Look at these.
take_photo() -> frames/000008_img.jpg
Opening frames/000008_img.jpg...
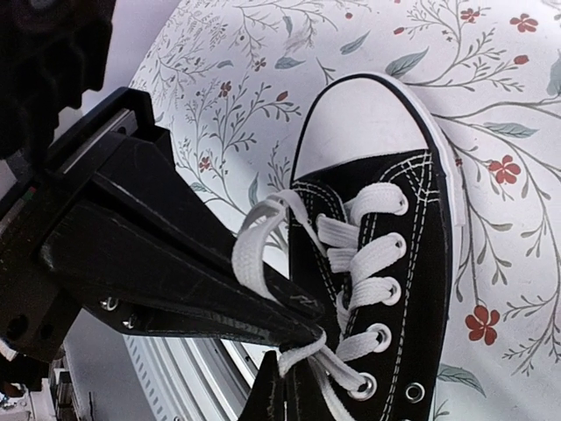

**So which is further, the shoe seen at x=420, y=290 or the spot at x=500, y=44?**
The spot at x=500, y=44

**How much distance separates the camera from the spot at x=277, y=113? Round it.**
9 inches

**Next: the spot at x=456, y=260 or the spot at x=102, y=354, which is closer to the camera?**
The spot at x=456, y=260

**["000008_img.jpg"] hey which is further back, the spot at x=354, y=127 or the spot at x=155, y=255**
The spot at x=354, y=127

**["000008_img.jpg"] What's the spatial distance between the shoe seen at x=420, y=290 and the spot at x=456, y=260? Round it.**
1 inch

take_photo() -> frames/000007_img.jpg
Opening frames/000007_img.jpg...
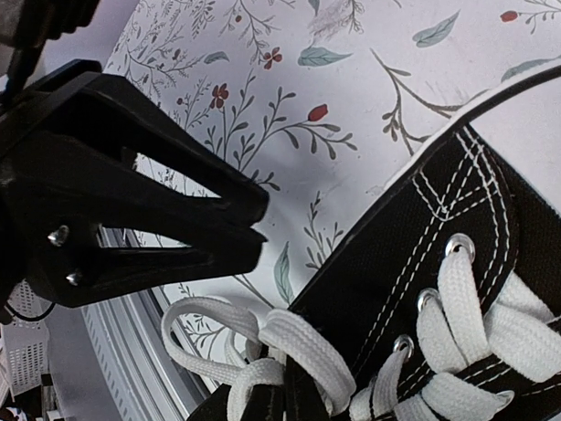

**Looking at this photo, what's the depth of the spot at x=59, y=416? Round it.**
17 inches

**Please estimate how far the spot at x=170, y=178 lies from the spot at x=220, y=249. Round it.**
5 inches

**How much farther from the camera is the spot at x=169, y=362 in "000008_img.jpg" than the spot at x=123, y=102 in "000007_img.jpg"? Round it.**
6 inches

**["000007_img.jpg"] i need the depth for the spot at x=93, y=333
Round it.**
12 inches

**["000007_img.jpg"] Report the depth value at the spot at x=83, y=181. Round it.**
3 inches

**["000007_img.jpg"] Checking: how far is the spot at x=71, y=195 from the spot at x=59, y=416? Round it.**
28 inches

